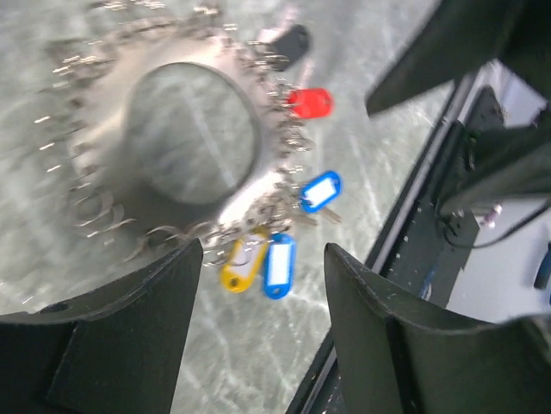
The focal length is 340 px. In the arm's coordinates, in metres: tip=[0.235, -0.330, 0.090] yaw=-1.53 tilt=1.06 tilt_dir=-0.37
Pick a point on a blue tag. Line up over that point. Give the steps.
Blue tag: pixel (322, 190)
Where the gripper would land: (194, 241)
Error right in the image ~ 0.105 m
Error up in the image ~ 0.040 m
Image right, in the arm's axes = (cos(yaw), sin(yaw)) = (cos(-1.53), sin(-1.53)) = (0.041, -0.999)
Image up, in the arm's axes = (-sin(yaw), cos(yaw)) = (0.999, 0.041)
Move = error right * image right + error up * image up = 0.105 * (0.041, -0.999) + 0.040 * (0.999, 0.041) = (0.044, -0.103) m
Goal = tip + move = (0.235, -0.330) + (0.044, -0.103) = (0.279, -0.433) m
Distance to move = sqrt(0.044**2 + (-0.103)**2) = 0.112 m
Already lined up (within 0.02 m)? 0.112 >= 0.02, so no
